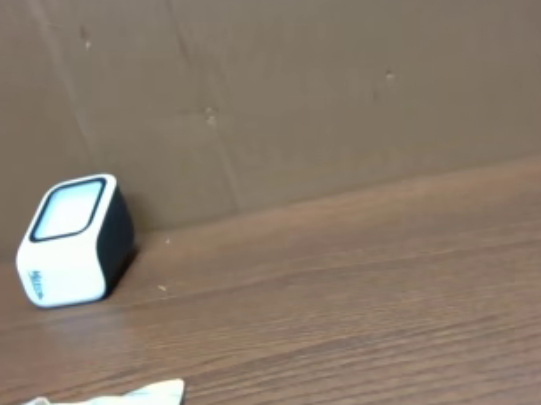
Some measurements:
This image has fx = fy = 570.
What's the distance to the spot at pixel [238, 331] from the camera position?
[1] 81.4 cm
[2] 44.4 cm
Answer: [2]
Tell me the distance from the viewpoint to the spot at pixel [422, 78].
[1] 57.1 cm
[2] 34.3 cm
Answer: [1]
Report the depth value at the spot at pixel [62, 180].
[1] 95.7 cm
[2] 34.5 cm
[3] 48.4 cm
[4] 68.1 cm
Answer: [4]
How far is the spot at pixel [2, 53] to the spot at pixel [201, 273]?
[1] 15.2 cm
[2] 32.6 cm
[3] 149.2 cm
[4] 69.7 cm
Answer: [2]
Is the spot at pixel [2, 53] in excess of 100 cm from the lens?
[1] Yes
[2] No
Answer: [2]
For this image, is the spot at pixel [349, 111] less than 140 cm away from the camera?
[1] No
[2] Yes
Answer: [2]
